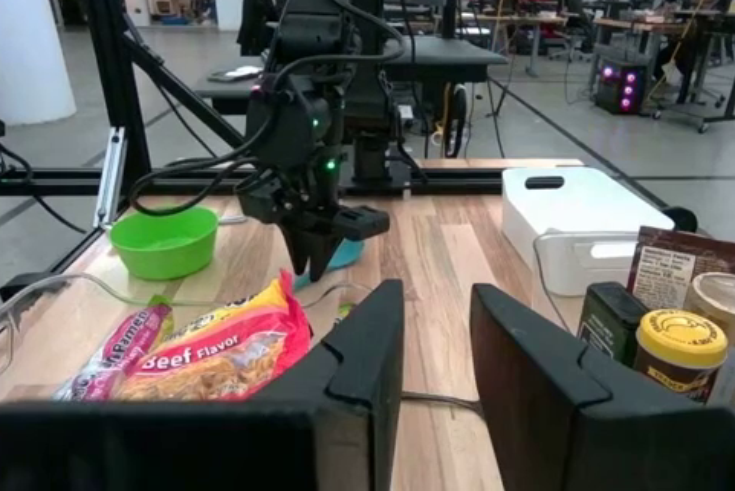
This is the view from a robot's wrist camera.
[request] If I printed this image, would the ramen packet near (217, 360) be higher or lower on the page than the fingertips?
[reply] In the image, the ramen packet near (217, 360) appears lower than the fingertips.
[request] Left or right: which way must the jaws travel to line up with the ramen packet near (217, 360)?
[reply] Left, judging by the image.
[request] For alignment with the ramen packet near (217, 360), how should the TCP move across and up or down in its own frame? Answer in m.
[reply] The gripper should go 0.105 m left and 0.110 m down.
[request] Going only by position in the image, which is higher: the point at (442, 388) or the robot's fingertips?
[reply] The robot's fingertips are higher in the image.
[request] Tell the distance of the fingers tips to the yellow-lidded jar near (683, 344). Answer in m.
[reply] About 0.257 m.
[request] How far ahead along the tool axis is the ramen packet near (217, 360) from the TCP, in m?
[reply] About 0.128 m along the axis.
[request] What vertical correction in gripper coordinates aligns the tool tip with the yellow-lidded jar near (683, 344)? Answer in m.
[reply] Shift 0.120 m down.
